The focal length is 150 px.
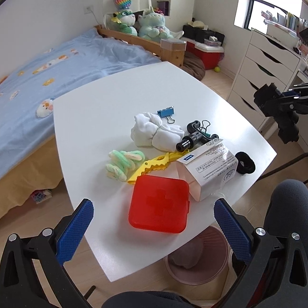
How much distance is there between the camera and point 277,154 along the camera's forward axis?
810mm

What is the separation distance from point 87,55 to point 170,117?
767mm

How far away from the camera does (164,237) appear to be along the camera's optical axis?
14.8 centimetres

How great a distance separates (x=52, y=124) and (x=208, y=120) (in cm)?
41.5

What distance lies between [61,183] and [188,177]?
75.4 centimetres

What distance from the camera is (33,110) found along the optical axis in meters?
0.352

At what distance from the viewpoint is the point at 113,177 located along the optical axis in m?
0.181

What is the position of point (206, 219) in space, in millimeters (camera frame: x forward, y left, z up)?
(159, -65, -80)

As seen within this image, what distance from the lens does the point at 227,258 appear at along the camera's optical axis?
326mm

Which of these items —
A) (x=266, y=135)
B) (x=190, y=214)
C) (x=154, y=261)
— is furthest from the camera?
(x=266, y=135)

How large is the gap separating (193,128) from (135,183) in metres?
0.116

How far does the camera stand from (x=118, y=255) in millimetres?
134

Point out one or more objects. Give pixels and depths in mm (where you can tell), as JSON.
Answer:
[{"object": "red box", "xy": [159, 205], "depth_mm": 147}, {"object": "blue binder clip", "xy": [166, 112], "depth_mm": 243}, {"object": "yellow clip", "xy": [152, 163], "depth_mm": 182}, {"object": "pink bin", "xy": [202, 259], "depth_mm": 450}, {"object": "green scrunchie", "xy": [121, 163], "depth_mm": 172}, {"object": "black hair band", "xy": [244, 163]}]

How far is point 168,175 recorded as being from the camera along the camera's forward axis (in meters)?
0.189

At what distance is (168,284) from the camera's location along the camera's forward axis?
43.2 centimetres

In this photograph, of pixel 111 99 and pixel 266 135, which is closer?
pixel 111 99

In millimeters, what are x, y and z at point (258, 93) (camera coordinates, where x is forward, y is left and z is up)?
(137, -132, 79)

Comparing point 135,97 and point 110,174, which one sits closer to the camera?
point 110,174
